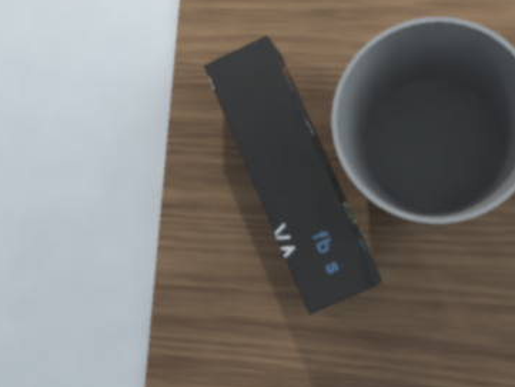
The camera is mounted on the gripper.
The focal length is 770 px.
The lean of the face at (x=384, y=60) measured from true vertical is 3°.
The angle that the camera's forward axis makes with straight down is 13°.
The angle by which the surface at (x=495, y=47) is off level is 87°.
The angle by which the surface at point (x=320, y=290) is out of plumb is 90°.
